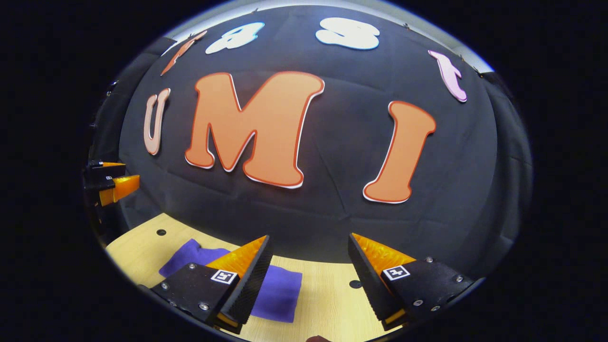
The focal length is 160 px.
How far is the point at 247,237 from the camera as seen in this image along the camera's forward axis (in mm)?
495

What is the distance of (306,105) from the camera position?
293 millimetres

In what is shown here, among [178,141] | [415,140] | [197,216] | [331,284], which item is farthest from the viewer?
[197,216]

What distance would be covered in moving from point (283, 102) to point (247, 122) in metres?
0.097

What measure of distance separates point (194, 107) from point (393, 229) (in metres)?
0.746

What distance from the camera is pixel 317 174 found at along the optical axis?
355 millimetres

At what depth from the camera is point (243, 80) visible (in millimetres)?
276

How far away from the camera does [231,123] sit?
313 millimetres

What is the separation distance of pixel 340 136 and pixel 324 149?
1.94 inches

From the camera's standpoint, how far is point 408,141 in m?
0.306

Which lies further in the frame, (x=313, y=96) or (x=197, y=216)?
(x=197, y=216)

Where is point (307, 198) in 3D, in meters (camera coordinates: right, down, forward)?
(0.004, 0.067, 0.386)

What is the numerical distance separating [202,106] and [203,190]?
0.951ft

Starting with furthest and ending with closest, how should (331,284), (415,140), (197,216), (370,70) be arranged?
(197,216) → (331,284) → (415,140) → (370,70)

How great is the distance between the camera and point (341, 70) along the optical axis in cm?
26.3

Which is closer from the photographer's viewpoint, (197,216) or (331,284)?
(331,284)

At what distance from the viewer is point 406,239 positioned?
1.453 ft

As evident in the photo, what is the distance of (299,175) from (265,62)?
0.331m

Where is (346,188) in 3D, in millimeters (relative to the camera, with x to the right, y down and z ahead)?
(102, 38, 368)

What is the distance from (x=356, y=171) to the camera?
34.7cm

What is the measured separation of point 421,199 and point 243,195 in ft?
1.742

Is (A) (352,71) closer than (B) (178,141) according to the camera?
Yes

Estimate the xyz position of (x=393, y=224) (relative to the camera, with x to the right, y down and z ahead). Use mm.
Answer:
(285, 180, 412)
